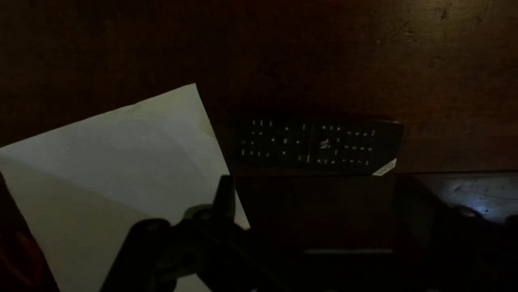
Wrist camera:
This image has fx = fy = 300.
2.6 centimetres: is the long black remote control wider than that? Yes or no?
Yes
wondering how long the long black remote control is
15.6 centimetres
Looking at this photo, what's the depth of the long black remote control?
28.5 centimetres
